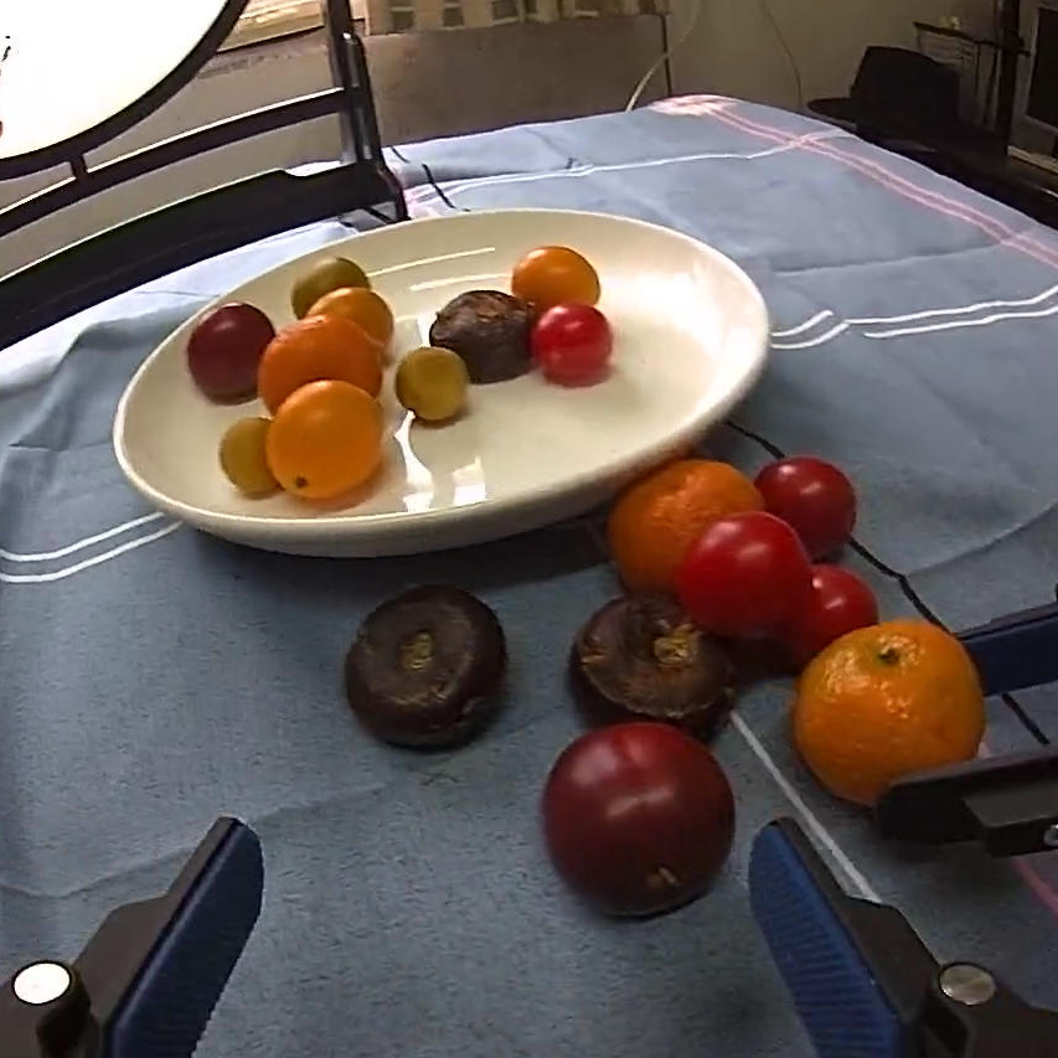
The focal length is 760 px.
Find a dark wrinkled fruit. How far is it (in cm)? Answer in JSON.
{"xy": [428, 660], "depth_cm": 18.3}
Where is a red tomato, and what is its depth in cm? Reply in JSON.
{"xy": [746, 576], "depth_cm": 16.3}
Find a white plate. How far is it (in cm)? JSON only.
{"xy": [531, 453], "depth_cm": 25.2}
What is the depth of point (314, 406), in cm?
22.5
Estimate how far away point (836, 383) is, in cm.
27.7
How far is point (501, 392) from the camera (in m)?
0.279
